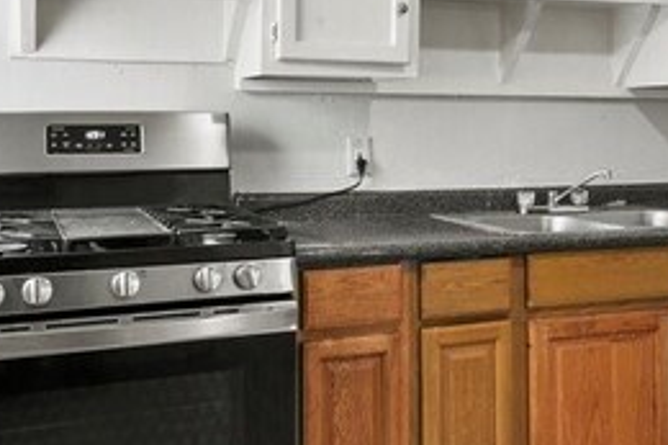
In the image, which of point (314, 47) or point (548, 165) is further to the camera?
point (548, 165)

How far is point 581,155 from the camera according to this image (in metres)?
3.06

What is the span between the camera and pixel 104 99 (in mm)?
2496

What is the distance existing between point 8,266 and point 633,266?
1595mm

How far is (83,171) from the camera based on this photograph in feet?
7.78

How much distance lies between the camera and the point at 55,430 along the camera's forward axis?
185cm

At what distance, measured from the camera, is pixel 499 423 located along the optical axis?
232 cm

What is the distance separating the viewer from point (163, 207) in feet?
7.99

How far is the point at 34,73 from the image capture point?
2.42m

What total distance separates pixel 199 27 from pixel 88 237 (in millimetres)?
899

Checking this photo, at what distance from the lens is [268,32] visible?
2.34 metres

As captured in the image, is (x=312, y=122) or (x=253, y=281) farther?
(x=312, y=122)

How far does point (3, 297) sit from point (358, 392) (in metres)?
0.87

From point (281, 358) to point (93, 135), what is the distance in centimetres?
83

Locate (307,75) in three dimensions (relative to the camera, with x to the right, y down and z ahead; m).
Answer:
(-0.08, -0.42, 2.45)

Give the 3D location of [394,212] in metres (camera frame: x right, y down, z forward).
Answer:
(0.19, -0.04, 2.80)

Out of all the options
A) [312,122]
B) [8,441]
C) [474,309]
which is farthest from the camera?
[312,122]

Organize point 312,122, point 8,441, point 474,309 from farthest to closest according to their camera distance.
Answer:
point 312,122 → point 474,309 → point 8,441

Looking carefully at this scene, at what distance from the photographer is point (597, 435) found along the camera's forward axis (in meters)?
2.40

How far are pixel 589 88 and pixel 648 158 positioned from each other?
0.38 metres

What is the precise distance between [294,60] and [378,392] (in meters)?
0.89

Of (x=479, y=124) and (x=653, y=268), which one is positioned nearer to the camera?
(x=653, y=268)

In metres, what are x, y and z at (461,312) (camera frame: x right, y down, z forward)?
(0.32, 0.22, 2.26)
